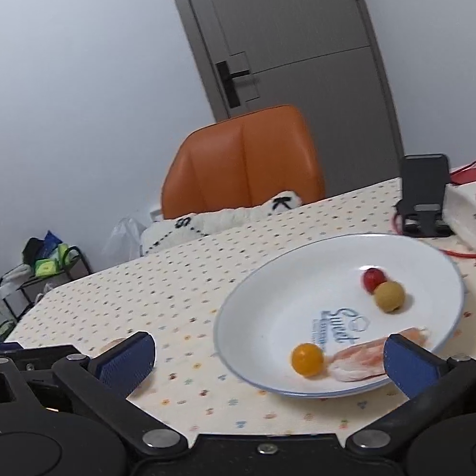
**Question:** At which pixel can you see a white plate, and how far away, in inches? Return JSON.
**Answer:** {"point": [281, 303], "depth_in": 13.6}

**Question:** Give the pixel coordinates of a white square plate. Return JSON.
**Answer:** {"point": null}

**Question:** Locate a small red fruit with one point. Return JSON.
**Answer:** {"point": [373, 277]}

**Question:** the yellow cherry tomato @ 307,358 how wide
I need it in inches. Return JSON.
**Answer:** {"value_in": 1.0}

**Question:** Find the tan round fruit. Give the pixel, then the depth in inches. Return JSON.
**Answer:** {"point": [390, 296], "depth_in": 11.1}

